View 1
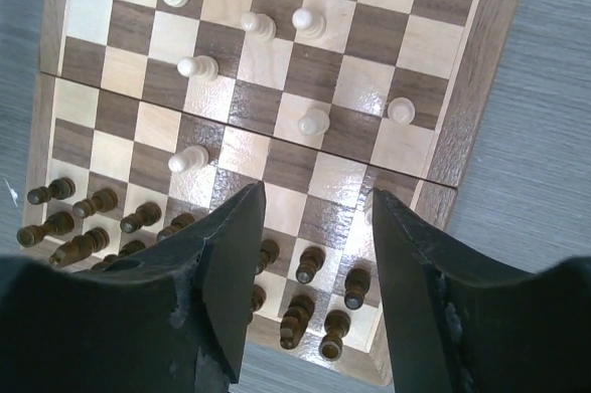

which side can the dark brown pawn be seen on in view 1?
left
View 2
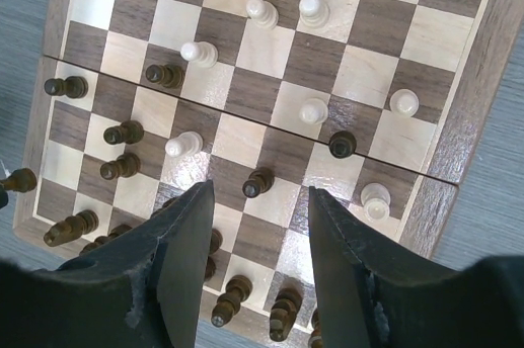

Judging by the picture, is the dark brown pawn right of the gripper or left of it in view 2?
left
